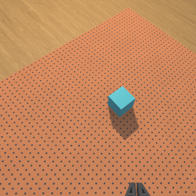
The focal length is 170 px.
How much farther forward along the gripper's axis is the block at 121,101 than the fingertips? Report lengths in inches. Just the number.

8.4

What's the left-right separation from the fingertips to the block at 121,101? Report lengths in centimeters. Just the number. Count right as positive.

-1.5

